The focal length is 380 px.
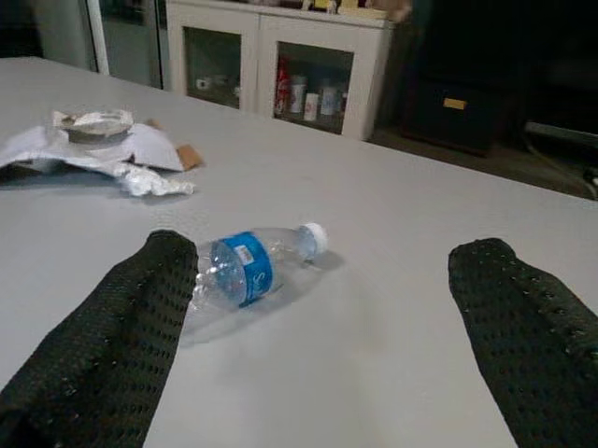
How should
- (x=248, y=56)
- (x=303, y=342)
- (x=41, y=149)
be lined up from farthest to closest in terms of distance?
(x=248, y=56)
(x=41, y=149)
(x=303, y=342)

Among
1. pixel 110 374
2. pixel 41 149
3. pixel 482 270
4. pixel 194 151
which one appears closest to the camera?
pixel 110 374

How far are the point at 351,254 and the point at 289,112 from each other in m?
0.965

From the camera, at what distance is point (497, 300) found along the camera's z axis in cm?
8.0

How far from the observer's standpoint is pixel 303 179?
496mm

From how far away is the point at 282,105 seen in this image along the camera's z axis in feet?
3.989

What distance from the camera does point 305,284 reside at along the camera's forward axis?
1.025 ft

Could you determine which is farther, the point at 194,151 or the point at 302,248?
the point at 194,151

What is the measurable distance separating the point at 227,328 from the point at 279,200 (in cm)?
20.3

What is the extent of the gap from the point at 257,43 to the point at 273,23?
0.077 m

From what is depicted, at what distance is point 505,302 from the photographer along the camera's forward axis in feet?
0.253

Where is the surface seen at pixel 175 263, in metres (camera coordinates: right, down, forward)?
(-0.028, 0.010, 0.086)

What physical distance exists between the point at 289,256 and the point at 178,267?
0.219 metres

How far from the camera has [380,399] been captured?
0.226 metres

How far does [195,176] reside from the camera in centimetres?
47.4

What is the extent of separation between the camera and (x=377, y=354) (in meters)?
0.257

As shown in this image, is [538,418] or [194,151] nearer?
[538,418]

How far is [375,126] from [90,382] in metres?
1.157

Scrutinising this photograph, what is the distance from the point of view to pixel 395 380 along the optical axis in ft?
0.788

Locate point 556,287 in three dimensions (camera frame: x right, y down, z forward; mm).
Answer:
(49, 13, 73)

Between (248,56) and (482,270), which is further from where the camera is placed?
(248,56)

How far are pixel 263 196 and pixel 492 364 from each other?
0.378 meters

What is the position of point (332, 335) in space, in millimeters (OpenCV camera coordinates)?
(22, 82, 268)
